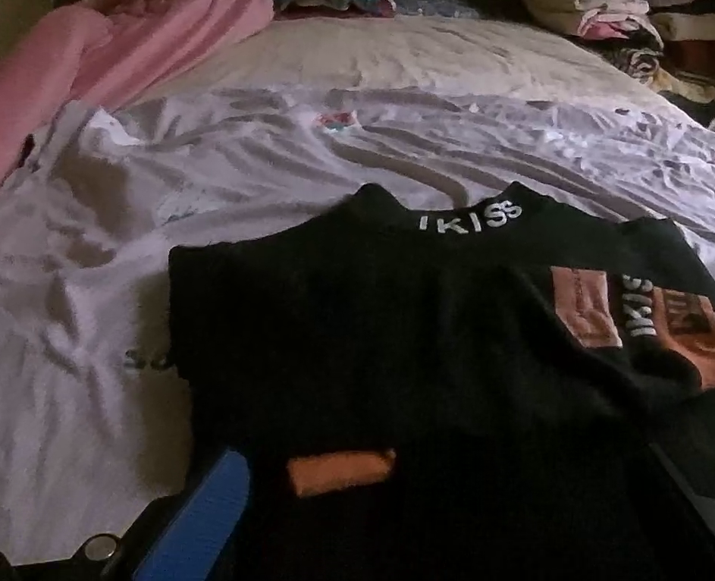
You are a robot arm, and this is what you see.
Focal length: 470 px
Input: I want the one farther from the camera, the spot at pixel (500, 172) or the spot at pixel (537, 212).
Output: The spot at pixel (500, 172)
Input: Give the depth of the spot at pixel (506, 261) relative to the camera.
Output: Around 31 centimetres
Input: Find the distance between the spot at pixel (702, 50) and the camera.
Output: Around 127 centimetres
